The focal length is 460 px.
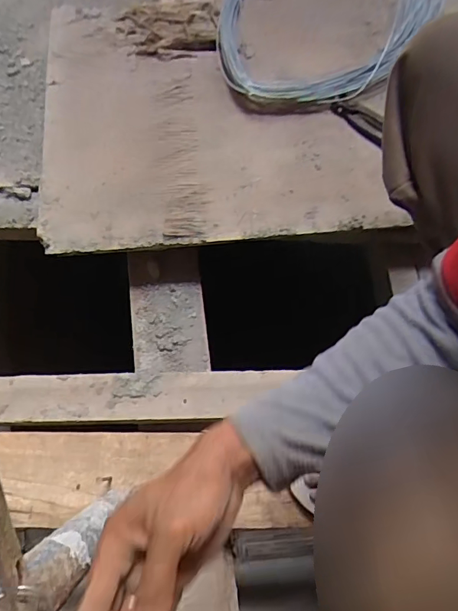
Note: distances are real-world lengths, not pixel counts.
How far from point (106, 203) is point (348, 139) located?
0.39m

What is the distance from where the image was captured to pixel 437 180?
474 mm

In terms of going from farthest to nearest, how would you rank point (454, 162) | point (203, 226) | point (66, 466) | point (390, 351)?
point (203, 226)
point (66, 466)
point (454, 162)
point (390, 351)

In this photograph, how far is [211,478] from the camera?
0.31 meters

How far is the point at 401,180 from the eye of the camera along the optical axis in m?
0.49

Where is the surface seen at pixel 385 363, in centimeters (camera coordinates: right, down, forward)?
(12.0, 4.6, 36.4)

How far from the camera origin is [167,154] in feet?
2.36

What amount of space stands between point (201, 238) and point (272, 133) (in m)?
0.22

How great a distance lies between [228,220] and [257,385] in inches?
9.51

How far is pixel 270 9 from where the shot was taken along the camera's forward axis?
837mm

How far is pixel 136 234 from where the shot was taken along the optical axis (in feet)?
2.19

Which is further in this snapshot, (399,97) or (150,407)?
(150,407)

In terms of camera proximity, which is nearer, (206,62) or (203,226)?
(203,226)

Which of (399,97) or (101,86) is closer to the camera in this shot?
(399,97)

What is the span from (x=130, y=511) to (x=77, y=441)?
328 mm

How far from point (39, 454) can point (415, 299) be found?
18.82 inches

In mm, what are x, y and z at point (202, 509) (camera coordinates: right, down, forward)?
(-17, 129, 287)

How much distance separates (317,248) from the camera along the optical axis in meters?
0.76

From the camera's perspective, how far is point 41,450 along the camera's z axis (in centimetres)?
57.6

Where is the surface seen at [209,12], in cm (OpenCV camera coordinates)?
(-3.4, -49.1, 79.2)

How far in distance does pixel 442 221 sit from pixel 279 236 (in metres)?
0.24

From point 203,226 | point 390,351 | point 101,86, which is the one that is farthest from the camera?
point 101,86

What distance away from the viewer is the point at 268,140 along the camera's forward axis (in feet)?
2.42
